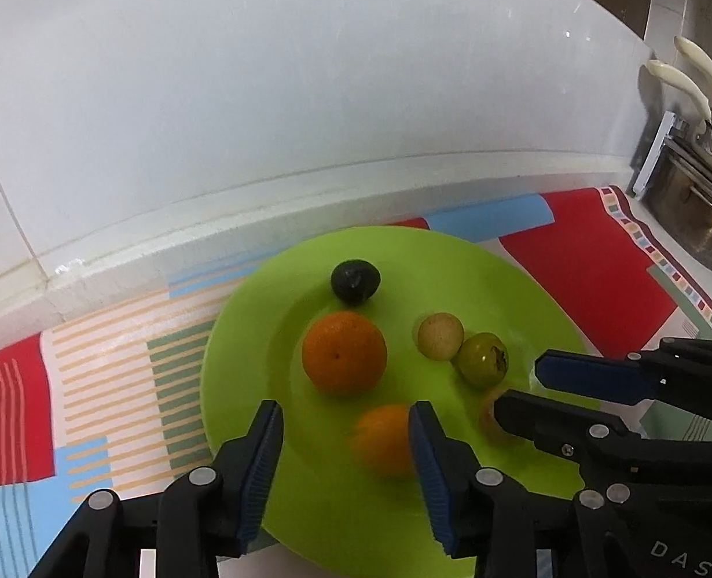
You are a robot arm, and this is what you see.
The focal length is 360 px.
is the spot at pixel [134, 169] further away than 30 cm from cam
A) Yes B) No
B
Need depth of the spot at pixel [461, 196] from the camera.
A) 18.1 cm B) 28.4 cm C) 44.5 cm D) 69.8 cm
B
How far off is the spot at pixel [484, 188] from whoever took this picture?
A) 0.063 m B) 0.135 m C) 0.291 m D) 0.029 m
C
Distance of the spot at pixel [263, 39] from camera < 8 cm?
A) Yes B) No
B
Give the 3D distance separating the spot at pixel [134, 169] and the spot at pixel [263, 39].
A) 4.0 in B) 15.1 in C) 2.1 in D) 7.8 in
A
